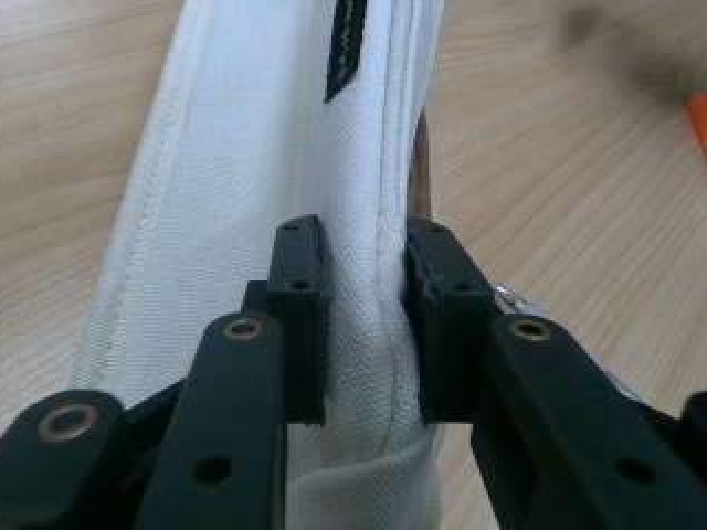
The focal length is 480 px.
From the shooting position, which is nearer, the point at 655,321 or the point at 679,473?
the point at 679,473

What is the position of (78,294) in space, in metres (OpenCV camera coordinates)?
(-0.086, 0.009, 0.145)

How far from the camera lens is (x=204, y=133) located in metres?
0.181

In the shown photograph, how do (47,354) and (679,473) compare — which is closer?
(679,473)

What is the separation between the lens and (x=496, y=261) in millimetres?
213

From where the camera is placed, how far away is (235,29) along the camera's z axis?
20.6 centimetres

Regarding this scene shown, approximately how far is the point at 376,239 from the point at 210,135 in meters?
0.111

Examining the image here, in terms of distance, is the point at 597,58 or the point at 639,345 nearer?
the point at 639,345

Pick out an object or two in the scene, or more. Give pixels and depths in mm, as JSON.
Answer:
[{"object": "pouch", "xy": [248, 166], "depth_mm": 179}]

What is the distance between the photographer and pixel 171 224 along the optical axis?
0.163 metres

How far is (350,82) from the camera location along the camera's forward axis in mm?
113

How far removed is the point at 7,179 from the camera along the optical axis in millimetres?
153

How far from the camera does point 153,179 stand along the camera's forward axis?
16.8 cm

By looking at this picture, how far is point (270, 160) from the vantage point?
18.2 cm

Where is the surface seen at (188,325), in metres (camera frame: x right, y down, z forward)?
(-0.052, 0.019, 0.148)

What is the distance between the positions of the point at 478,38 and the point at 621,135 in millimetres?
104

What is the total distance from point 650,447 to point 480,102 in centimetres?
23.6

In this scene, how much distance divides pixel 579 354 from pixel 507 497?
23 millimetres
